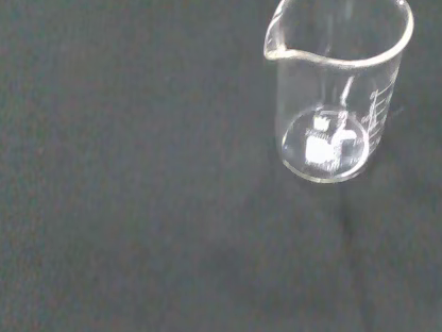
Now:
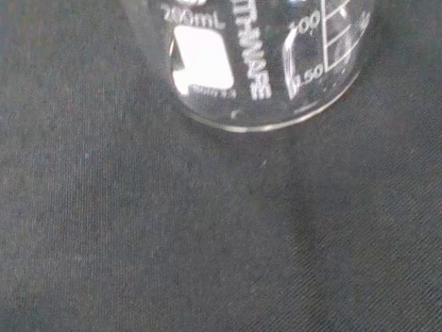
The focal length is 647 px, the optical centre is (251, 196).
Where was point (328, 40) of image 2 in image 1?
[365, 148]
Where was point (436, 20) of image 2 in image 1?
[407, 140]
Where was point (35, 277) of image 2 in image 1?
[230, 238]
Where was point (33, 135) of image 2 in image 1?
[220, 176]
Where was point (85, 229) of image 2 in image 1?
[250, 220]
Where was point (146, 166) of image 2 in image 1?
[275, 194]
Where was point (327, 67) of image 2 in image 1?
[361, 158]
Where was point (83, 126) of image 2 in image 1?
[244, 174]
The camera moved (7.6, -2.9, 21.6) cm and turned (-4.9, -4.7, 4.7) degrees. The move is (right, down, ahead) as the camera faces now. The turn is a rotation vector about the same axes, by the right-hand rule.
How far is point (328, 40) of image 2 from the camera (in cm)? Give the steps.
In image 1: (365, 148)
Lens distortion: small
With the camera's turn undone = (365, 148) rotated by (4.9, 4.7, -4.7) degrees = (415, 79)
Disparity in x = 415 - 328 = 87 px
Pixels from centre = 415 - 251 = 164 px
Depth = (focal length * move right - pixels from centre * move ahead) / disparity = (647 * 7.6 - 164 * 21.6) / 87 = (4917.2 - 3542.4) / 87 = 1374.8 / 87 = 15.8 cm
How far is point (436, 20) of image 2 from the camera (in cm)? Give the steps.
In image 1: (407, 140)
Lens distortion: small
With the camera's turn undone = (407, 140) rotated by (4.9, 4.7, -4.7) degrees = (459, 66)
Disparity in y = 66 - 20 = 46 px
Pixels from centre = 66 - 196 = -130 px
Depth = (focal length * move down - pixels from centre * move ahead) / disparity = (647 * (-2.9) - (-130) * 21.6) / 46 = (-1876.3 - (-2808)) / 46 = 931.7 / 46 = 20.3 cm
